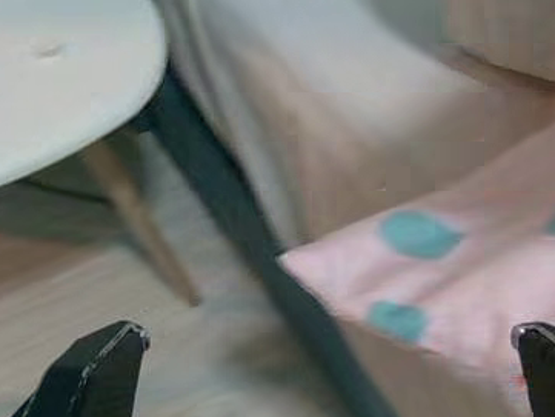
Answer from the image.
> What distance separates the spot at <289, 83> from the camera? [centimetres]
53.5 centimetres.
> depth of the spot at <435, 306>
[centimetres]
27.6 centimetres.
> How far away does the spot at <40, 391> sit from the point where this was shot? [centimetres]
8.1 centimetres.
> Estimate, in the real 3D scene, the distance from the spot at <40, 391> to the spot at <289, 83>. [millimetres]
474 millimetres.
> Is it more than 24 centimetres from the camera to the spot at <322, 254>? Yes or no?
Yes.
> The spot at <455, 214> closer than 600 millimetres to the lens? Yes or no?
Yes.
